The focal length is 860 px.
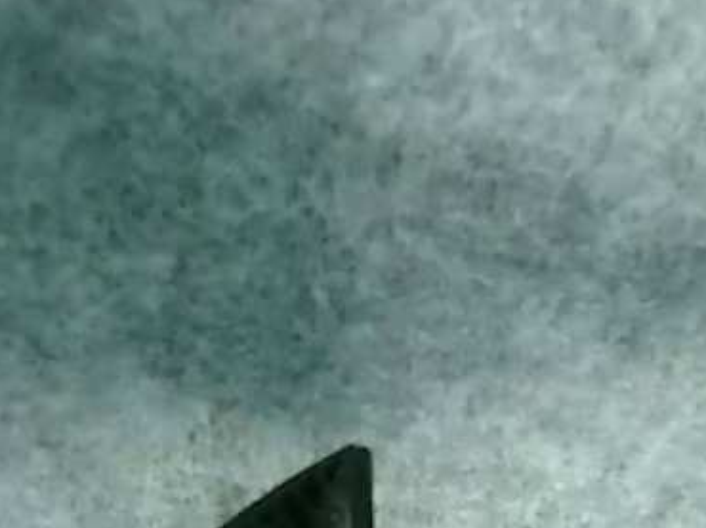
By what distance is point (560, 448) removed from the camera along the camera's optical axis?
0.125 metres

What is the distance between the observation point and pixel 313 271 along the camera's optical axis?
0.121 metres

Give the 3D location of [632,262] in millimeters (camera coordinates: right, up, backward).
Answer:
(39, 0, -116)

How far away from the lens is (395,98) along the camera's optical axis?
0.372 feet

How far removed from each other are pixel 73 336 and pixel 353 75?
5.5cm

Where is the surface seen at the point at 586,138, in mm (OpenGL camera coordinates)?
(31, 17, -112)

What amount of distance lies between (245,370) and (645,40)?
71 mm

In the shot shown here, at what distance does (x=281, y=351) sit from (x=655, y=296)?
0.177 ft

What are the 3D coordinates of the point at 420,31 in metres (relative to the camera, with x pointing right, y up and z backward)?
(0.009, 0.029, -0.111)

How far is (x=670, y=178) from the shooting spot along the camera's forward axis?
4.44 inches

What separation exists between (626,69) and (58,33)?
0.072 metres

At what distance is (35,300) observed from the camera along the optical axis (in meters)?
0.127

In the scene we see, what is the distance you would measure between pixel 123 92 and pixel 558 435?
0.077 meters

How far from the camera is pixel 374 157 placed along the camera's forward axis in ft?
0.380

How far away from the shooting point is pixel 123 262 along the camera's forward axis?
4.87 inches

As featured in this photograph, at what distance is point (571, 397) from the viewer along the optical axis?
12.3 cm

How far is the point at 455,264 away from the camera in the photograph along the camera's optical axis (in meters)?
0.119

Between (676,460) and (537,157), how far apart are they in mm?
51
